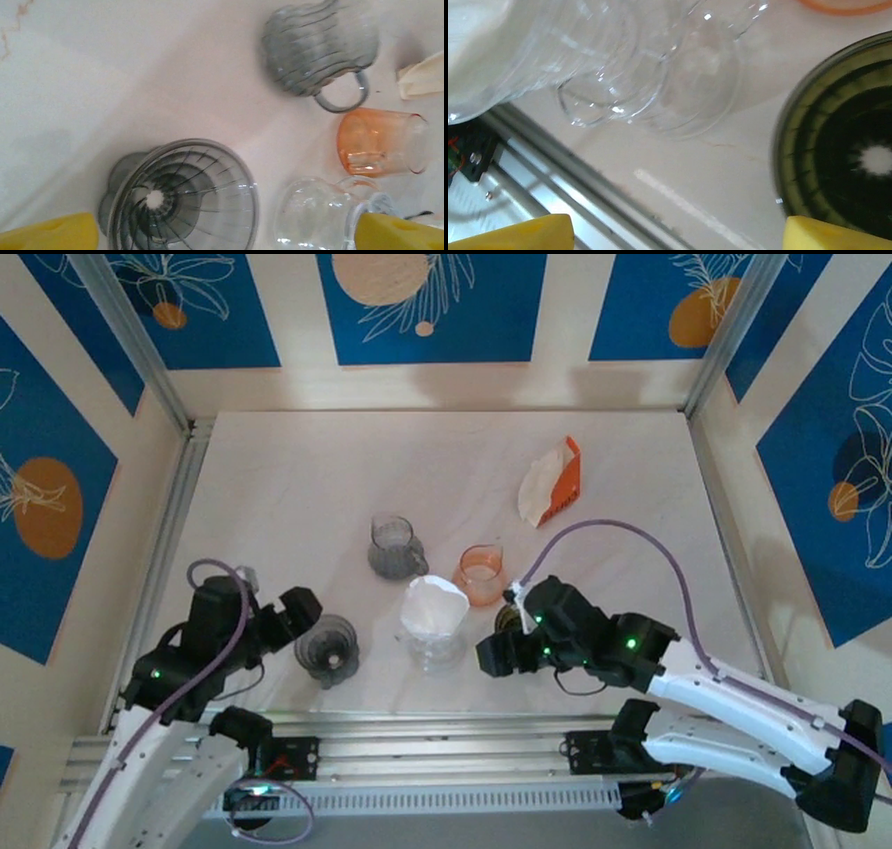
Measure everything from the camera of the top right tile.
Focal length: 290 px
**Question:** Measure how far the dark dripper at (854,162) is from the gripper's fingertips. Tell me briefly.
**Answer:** The gap from the gripper tips to the dark dripper at (854,162) is around 0.141 meters.

